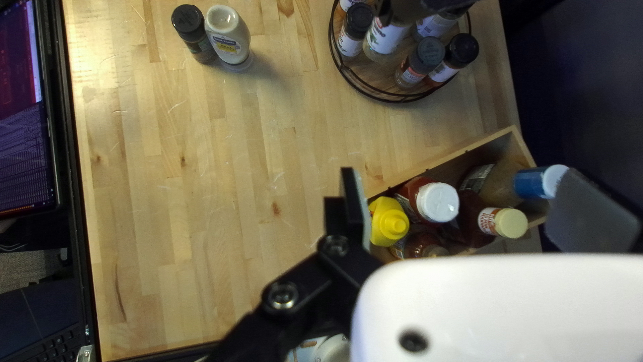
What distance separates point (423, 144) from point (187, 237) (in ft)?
1.426

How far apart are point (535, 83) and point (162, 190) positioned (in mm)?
822

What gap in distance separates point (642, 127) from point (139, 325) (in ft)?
2.946

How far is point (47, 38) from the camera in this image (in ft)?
1.861

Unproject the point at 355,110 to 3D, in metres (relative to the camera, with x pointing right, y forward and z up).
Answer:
(0.072, 0.617, 0.113)

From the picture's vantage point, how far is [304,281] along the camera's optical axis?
0.108 m

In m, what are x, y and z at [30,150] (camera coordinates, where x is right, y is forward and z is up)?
(-0.465, 0.574, 0.041)

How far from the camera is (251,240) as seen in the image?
0.589 metres

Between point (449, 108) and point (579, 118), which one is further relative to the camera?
point (579, 118)

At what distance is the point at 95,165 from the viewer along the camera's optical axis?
1.885ft

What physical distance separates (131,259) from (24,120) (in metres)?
0.292

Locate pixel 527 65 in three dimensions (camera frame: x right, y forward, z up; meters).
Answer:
(0.497, 0.821, 0.257)

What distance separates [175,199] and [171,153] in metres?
0.077

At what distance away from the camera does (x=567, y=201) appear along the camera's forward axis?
146mm

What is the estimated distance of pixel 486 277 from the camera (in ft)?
0.278

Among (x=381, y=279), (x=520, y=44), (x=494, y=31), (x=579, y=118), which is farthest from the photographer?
(x=520, y=44)

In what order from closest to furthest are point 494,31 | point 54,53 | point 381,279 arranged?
point 381,279, point 54,53, point 494,31

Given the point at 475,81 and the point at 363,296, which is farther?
the point at 475,81

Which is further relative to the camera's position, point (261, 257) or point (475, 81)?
point (475, 81)

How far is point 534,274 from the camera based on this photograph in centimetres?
8.5

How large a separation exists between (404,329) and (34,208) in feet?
2.248

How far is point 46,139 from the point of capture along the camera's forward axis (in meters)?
0.558

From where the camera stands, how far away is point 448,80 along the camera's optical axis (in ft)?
1.879
